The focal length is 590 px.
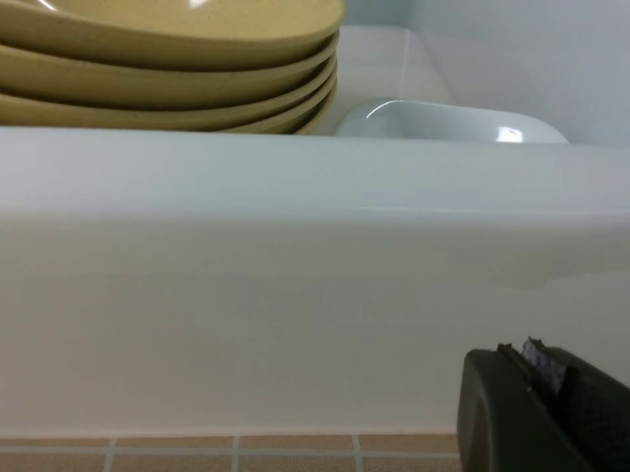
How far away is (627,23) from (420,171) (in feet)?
0.667

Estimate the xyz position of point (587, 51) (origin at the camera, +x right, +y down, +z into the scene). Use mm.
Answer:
(148, -101, 332)

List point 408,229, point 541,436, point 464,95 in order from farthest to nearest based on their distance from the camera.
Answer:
point 464,95
point 408,229
point 541,436

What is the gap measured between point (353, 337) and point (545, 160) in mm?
81

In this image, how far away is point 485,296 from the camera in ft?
0.608

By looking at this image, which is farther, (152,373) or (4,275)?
(152,373)

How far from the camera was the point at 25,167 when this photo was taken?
15.0 cm

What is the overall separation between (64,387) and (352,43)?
17.43 inches

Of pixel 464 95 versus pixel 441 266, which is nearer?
pixel 441 266

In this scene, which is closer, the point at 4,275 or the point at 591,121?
the point at 4,275

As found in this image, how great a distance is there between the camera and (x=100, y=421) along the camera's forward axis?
23.5cm

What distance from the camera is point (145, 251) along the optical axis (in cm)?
15.6

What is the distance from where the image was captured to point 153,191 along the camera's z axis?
0.490 ft

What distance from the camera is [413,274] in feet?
0.569

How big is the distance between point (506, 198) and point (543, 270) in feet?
0.091

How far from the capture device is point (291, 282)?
0.173m

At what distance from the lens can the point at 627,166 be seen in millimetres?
180

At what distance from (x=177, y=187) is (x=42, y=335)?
73 millimetres

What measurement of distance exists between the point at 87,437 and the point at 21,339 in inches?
3.16

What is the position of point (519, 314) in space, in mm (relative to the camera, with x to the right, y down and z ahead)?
(66, 26, 195)

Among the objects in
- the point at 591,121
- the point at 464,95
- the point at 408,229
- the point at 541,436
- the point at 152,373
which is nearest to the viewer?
the point at 541,436

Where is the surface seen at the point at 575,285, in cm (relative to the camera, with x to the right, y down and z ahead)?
(7.9, 1.5, 18.4)

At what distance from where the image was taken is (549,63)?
368 mm
